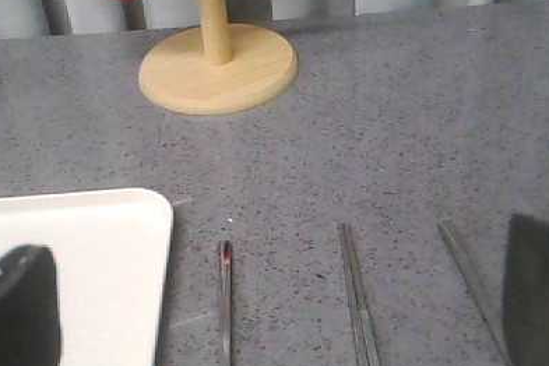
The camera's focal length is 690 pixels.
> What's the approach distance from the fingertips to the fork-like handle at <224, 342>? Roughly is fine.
9 inches in the pointing direction.
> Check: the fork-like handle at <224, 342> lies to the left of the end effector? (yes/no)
Yes.
